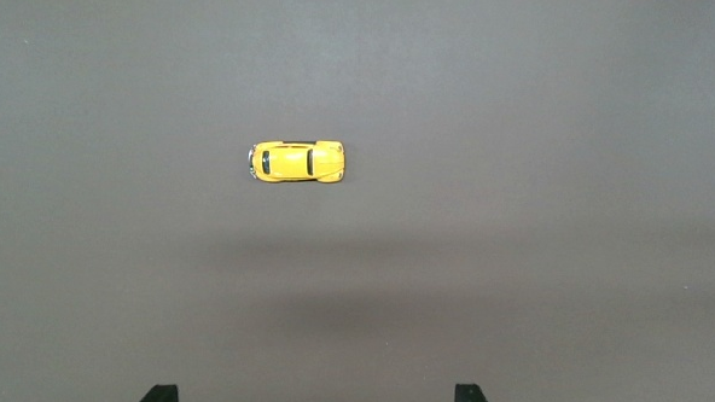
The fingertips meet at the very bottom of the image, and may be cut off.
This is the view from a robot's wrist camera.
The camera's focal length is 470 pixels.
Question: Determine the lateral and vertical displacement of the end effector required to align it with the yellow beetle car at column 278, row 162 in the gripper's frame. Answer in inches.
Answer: left: 2.7in and up: 3.6in

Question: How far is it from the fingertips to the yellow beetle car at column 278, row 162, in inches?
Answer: approximately 15.1in

